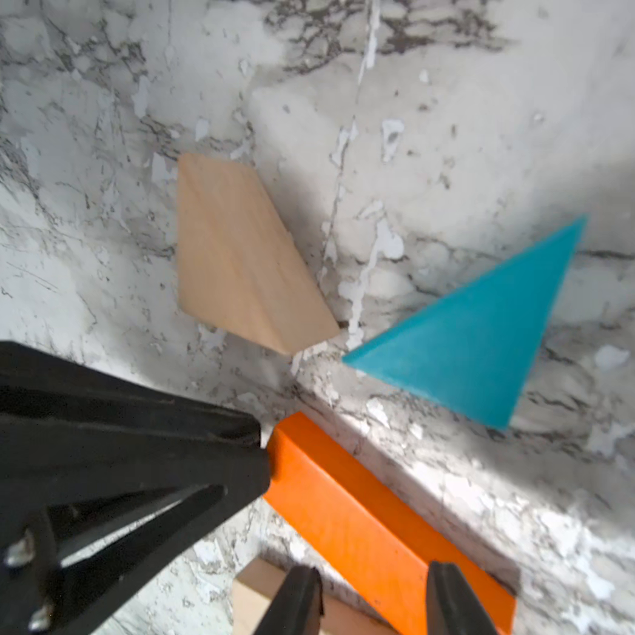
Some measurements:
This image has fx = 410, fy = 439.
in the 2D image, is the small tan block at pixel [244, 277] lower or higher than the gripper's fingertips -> higher
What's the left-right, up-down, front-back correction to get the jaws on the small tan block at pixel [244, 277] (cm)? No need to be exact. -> left: 3 cm / up: 6 cm / forward: 4 cm
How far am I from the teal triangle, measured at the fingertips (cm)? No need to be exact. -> 6 cm
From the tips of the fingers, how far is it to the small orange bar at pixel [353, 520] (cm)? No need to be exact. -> 3 cm
